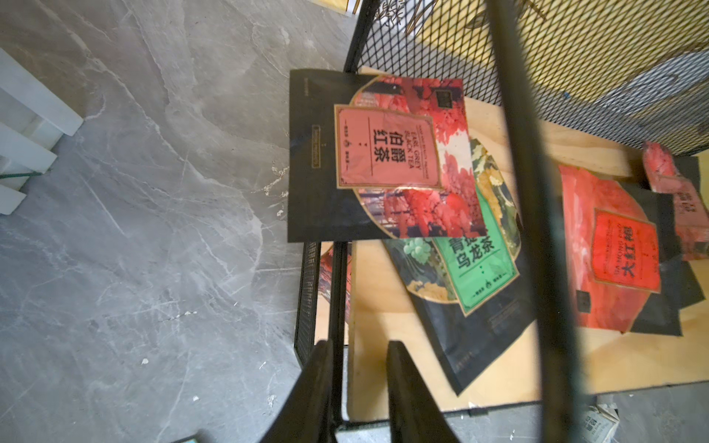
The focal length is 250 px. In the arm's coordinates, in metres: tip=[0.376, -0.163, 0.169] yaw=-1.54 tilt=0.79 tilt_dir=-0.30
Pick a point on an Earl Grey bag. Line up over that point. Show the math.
Earl Grey bag: at (383, 153)
Spot straight below the gripper: (354, 356)
Gap right in the picture ≈ 0.009 m
Gap up in the picture ≈ 0.076 m
Picture right, in the arm's axes = (cos(yaw), sin(yaw)) = (cos(-1.54), sin(-1.54)) = (0.031, -1.000)
Picture up, in the arm's axes = (-sin(yaw), cos(yaw)) = (1.000, 0.031)
Move = gap right × picture right + gap up × picture up = 0.009 × (0.031, -1.000) + 0.076 × (1.000, 0.031) = (0.076, -0.007) m
Target = tip + move = (0.376, -0.163) + (0.076, -0.007) = (0.452, -0.170) m
Distance to move = √(0.076² + (-0.007)²) = 0.076 m
Lined up before the move (within 0.02 m)? 0.076 ≥ 0.02, so no
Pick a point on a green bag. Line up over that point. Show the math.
Green bag: at (475, 272)
Spot straight below the gripper: (354, 356)
Gap right in the picture ≈ 0.052 m
Gap up in the picture ≈ 0.030 m
Picture right, in the arm's axes = (cos(yaw), sin(yaw)) = (cos(-1.54), sin(-1.54)) = (0.031, -1.000)
Picture up, in the arm's axes = (-sin(yaw), cos(yaw)) = (1.000, 0.031)
Move = gap right × picture right + gap up × picture up = 0.052 × (0.031, -1.000) + 0.030 × (1.000, 0.031) = (0.032, -0.051) m
Target = tip + move = (0.376, -0.163) + (0.032, -0.051) = (0.408, -0.214) m
Distance to move = √(0.032² + (-0.051)²) = 0.060 m
Lined up before the move (within 0.02 m)? 0.060 ≥ 0.02, so no
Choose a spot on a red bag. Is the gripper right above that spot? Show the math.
Red bag: at (614, 264)
Spot straight below the gripper: (354, 356)
Gap right in the picture ≈ 0.137 m
Gap up in the picture ≈ 0.035 m
Picture right, in the arm's axes = (cos(yaw), sin(yaw)) = (cos(-1.54), sin(-1.54)) = (0.031, -1.000)
Picture up, in the arm's axes = (-sin(yaw), cos(yaw)) = (1.000, 0.031)
Move = gap right × picture right + gap up × picture up = 0.137 × (0.031, -1.000) + 0.035 × (1.000, 0.031) = (0.039, -0.136) m
Target = tip + move = (0.376, -0.163) + (0.039, -0.136) = (0.415, -0.299) m
Distance to move = √(0.039² + (-0.136)²) = 0.141 m
Lined up (within 0.02 m)? 0.141 ≥ 0.02, so no
